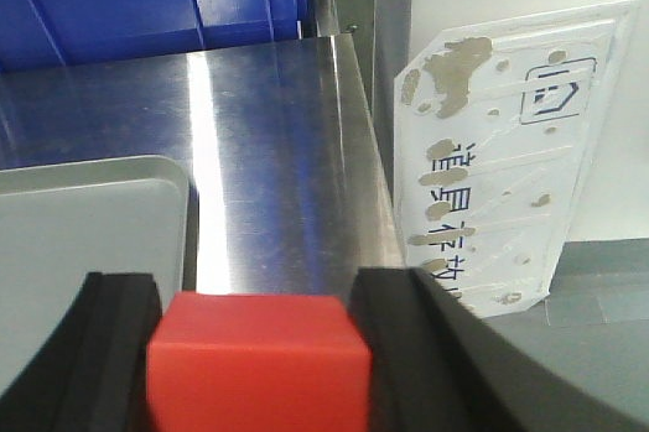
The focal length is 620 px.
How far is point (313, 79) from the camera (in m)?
0.511
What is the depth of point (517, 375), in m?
0.078
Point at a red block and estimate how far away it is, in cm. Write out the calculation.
Position in the image: (258, 378)
Endpoints: (148, 378), (368, 378)
Size in pixels = 368 - 148 = 220 px
True size: about 3.2 cm
Distance = focal length * true size / size in pixels = 620 * 3.2 / 220 = 9.0 cm
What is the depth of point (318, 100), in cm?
49.2
